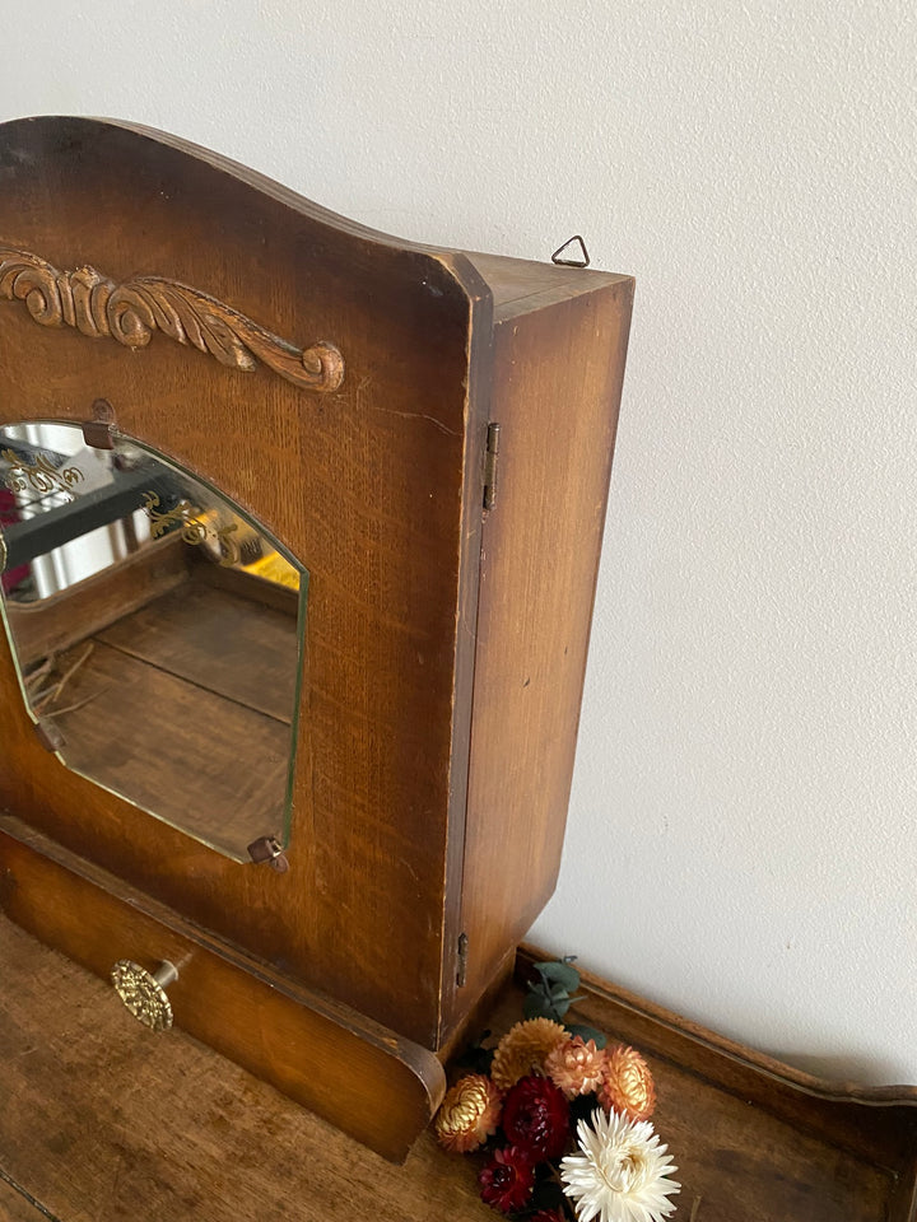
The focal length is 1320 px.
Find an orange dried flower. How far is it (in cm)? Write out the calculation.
Pixel: (525, 1050)
Edges: (493, 1080), (558, 1022)
Apparent span = √((558 - 493)² + (1080 - 1022)²) = 87 px
True span ≈ 3.9 cm
Distance = focal length × true span / apparent span = 1320 × 3.9 / 87 = 59.2 cm
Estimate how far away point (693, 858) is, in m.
0.637
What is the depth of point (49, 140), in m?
0.458
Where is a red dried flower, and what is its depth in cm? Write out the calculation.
Pixel: (536, 1118)
Edges: (525, 1077), (549, 1157)
Apparent span = √((549 - 525)² + (1157 - 1077)²) = 84 px
True span ≈ 3.6 cm
Distance = focal length × true span / apparent span = 1320 × 3.6 / 84 = 56.6 cm
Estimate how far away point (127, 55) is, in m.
0.634
